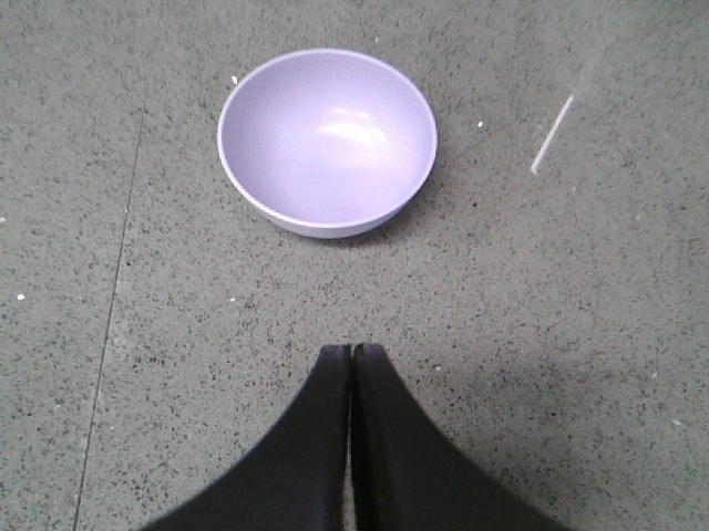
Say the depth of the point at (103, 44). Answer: Looks like 0.433 metres.
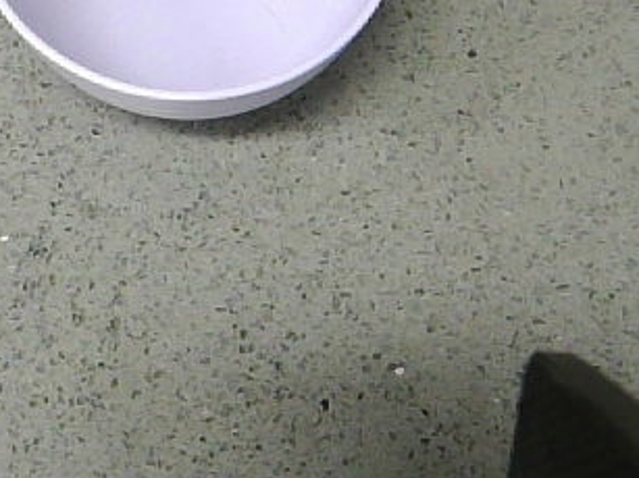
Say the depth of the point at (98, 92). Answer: Looks like 0.304 metres.
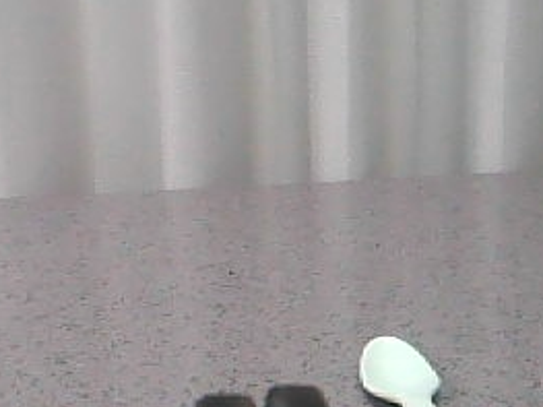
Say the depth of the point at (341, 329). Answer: Looks like 0.512 metres.
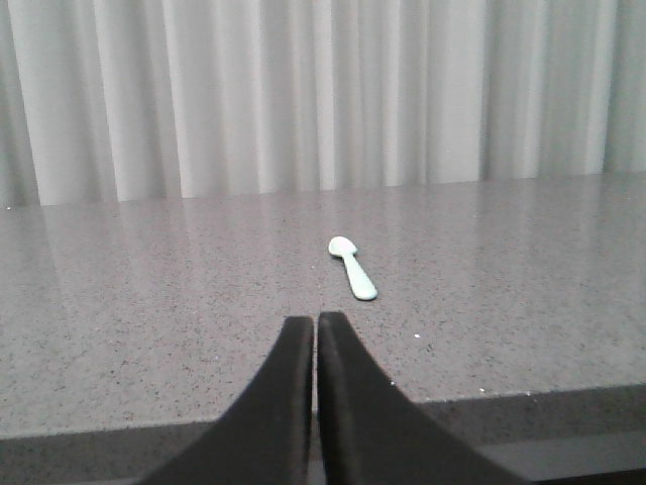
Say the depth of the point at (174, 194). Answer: Looks like 0.956 metres.
